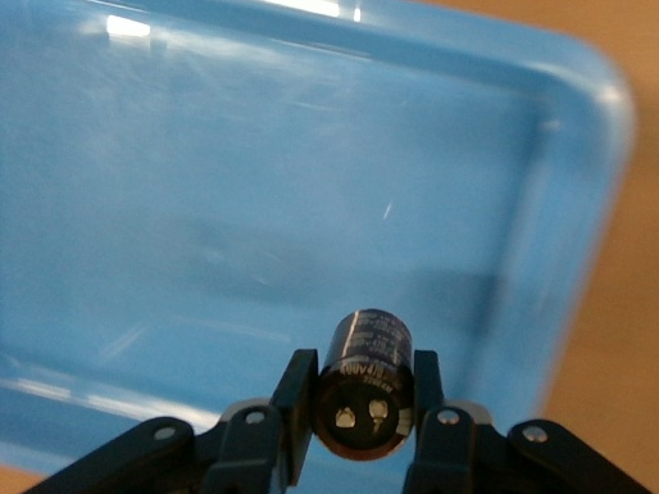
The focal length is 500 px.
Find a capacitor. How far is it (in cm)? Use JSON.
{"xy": [363, 399], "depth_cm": 13.9}
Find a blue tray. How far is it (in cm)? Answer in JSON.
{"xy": [235, 158], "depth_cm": 23.8}
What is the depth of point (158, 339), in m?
0.267
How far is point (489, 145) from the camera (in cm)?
22.8
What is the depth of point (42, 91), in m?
0.237
